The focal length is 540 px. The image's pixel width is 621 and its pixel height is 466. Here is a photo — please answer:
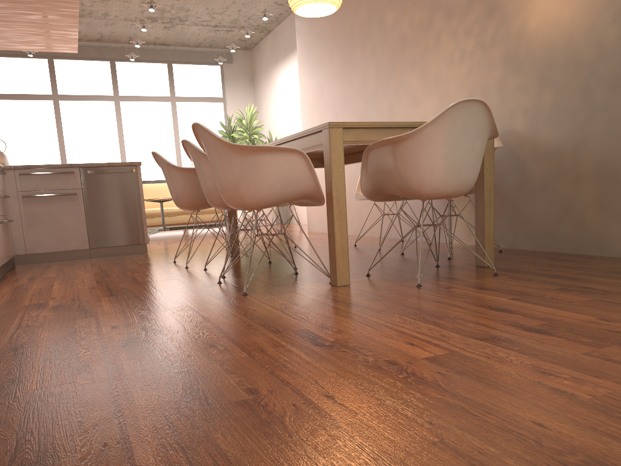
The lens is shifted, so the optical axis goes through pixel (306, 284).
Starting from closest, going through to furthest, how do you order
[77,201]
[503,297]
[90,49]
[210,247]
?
[503,297], [77,201], [210,247], [90,49]

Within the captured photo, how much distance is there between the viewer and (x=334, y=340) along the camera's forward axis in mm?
1726

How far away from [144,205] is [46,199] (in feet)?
2.86

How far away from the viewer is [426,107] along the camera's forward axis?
4634 millimetres

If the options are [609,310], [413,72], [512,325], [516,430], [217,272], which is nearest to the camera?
[516,430]

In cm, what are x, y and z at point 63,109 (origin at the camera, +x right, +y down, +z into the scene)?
(-429, -310, 946)

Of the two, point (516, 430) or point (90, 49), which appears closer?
point (516, 430)

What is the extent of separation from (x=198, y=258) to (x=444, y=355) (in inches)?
133

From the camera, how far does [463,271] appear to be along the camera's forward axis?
298 centimetres

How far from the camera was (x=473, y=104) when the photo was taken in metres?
2.47

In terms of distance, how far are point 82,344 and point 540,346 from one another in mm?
1487

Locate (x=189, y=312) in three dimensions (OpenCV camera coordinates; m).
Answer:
(-0.51, 0.12, 2.31)

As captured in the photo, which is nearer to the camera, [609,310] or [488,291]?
[609,310]

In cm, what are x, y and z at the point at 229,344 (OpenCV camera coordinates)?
(-25, 20, 174)

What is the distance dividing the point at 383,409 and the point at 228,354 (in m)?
0.64

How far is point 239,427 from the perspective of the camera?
1103 mm

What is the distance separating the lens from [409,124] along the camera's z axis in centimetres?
277

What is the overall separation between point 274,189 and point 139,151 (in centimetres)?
822

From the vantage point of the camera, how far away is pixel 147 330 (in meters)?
2.02

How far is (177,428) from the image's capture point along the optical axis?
112 cm

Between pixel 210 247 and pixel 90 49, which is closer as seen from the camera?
pixel 210 247

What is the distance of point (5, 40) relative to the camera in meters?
6.70

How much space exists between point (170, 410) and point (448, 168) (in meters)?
1.88
